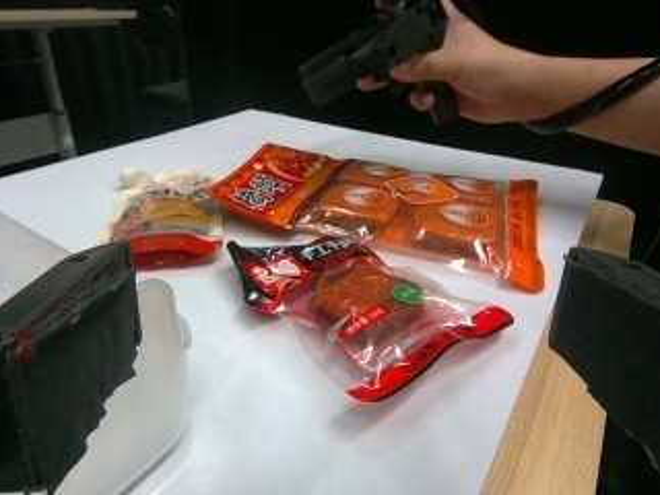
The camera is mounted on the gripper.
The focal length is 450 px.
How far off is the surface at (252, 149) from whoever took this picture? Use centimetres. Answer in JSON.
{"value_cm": 54.3}

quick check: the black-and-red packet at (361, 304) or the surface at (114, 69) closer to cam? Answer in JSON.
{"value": "black-and-red packet at (361, 304)"}

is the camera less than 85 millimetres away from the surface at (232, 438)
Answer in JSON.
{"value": false}

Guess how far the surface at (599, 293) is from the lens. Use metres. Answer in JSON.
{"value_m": 0.084}

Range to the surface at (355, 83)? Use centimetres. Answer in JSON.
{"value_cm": 36.5}

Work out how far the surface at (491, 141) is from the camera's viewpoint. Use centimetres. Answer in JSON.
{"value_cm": 108.1}

